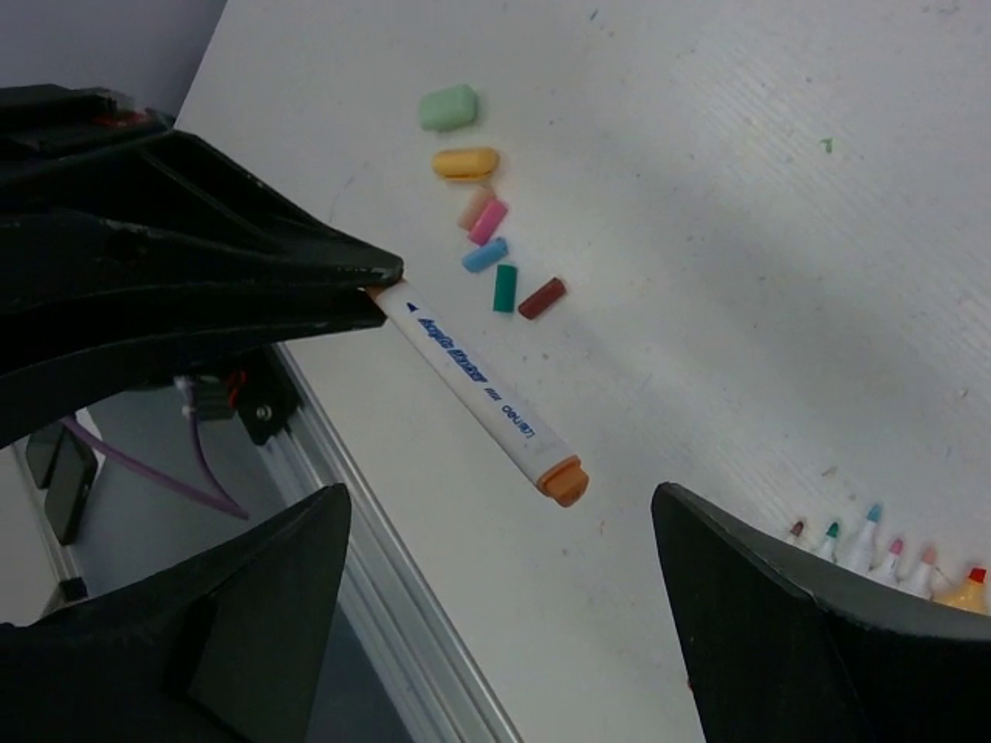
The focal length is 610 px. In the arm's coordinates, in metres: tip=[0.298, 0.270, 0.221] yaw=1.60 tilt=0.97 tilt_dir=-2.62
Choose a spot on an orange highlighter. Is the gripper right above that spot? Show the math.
Orange highlighter: pixel (524, 437)
Where the gripper would land: (518, 450)
Error right in the picture: about 0.001 m
Error up in the picture: about 0.003 m
Picture right, in the arm's axes = (cos(yaw), sin(yaw)) = (cos(1.60), sin(1.60)) = (-0.029, 1.000)
Picture up, in the arm's axes = (-sin(yaw), cos(yaw)) = (-1.000, -0.029)
Move = error right * picture right + error up * picture up = 0.001 * (-0.029, 1.000) + 0.003 * (-1.000, -0.029) = (-0.003, 0.001) m
New position = tip + move = (0.298, 0.270) + (-0.003, 0.001) = (0.295, 0.271) m
Distance to move = sqrt((-0.003)^2 + 0.001^2) = 0.003 m
Lined up (within 0.02 m)? 0.003 < 0.02, so yes
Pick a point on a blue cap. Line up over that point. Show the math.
Blue cap: pixel (493, 251)
Where the gripper would land: (518, 450)
Error right in the picture: about -0.149 m
Error up in the picture: about 0.086 m
Picture right, in the arm's axes = (cos(yaw), sin(yaw)) = (cos(1.60), sin(1.60)) = (-0.029, 1.000)
Picture up, in the arm's axes = (-sin(yaw), cos(yaw)) = (-1.000, -0.029)
Move = error right * picture right + error up * picture up = -0.149 * (-0.029, 1.000) + 0.086 * (-1.000, -0.029) = (-0.082, -0.151) m
New position = tip + move = (0.298, 0.270) + (-0.082, -0.151) = (0.216, 0.119) m
Distance to move = sqrt((-0.082)^2 + (-0.151)^2) = 0.172 m
Lined up already (within 0.02 m)? 0.172 >= 0.02, so no
